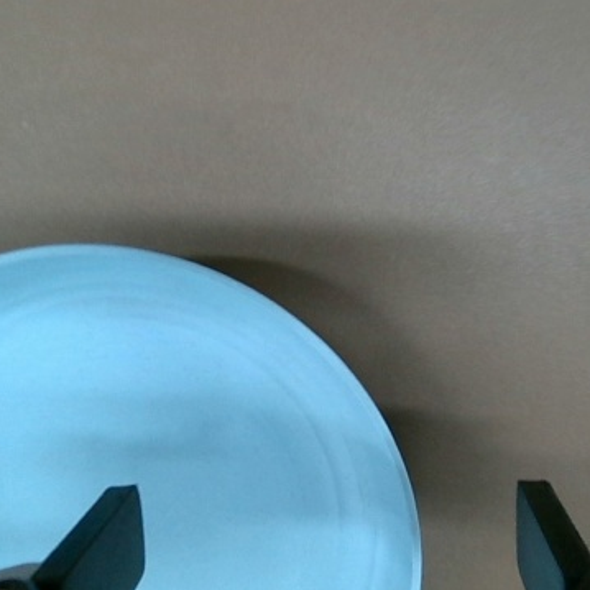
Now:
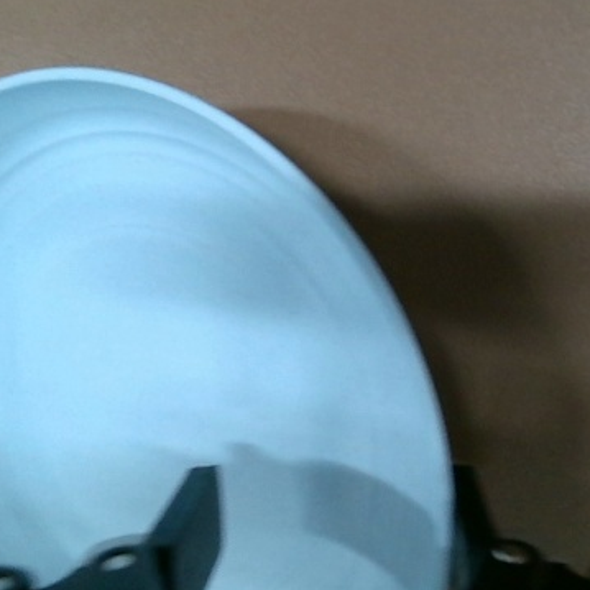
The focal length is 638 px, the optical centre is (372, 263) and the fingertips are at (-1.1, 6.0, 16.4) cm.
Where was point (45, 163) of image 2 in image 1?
[8, 316]
